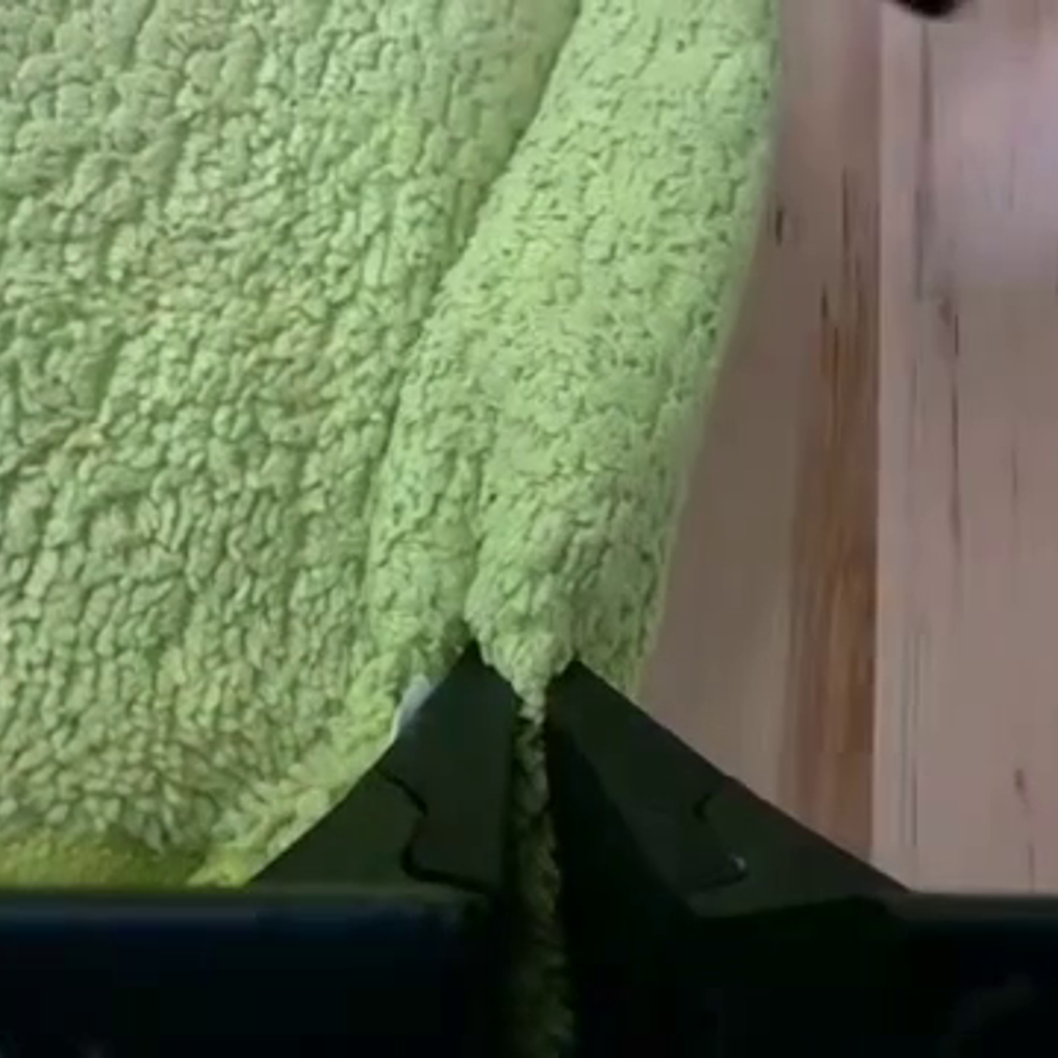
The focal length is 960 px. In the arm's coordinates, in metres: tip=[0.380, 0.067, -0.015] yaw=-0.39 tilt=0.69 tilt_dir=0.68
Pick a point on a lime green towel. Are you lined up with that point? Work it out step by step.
Lime green towel: pixel (110, 339)
Going straight down, the gripper lands at: (513, 707)
Offset right in the picture ≈ -0.049 m
Offset up in the picture ≈ 0.043 m
Picture right, in the arm's axes = (cos(yaw), sin(yaw)) = (cos(-0.39), sin(-0.39)) = (0.925, -0.380)
Picture up, in the arm's axes = (-sin(yaw), cos(yaw)) = (0.380, 0.925)
Move = offset right * picture right + offset up * picture up = -0.049 * (0.925, -0.380) + 0.043 * (0.380, 0.925) = (-0.029, 0.058) m
Goal = tip + move = (0.380, 0.067) + (-0.029, 0.058) = (0.351, 0.125) m
Distance to move = sqrt((-0.029)^2 + 0.058^2) = 0.065 m
Lined up (within 0.02 m)? 0.065 >= 0.02, so no
